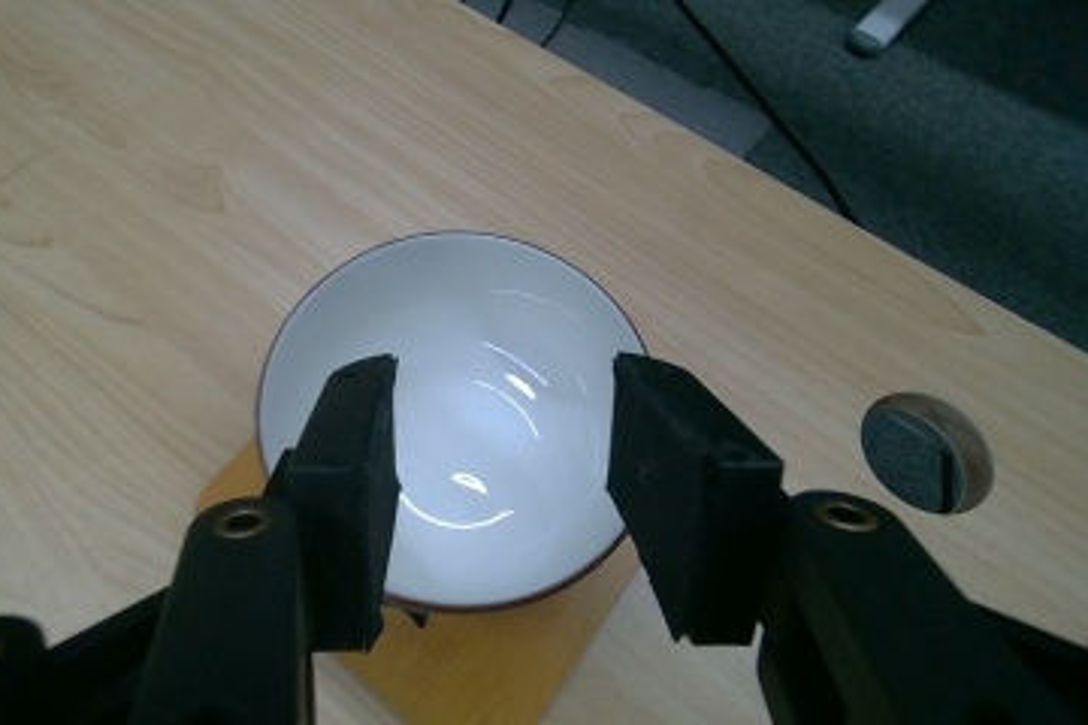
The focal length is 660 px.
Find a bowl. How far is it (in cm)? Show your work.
Pixel: (503, 330)
Endpoints: (423, 609), (467, 234)
Apparent size = √((467 - 423)² + (609 - 234)²) = 378 px
True size ≈ 10.9 cm
Depth = focal length · true size / apparent size = 660 · 10.9 / 378 = 19.0 cm
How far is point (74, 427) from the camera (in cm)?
25.5
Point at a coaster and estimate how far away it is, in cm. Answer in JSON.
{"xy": [479, 669], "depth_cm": 21.5}
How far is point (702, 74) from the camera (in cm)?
130.8
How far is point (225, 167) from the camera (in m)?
0.31
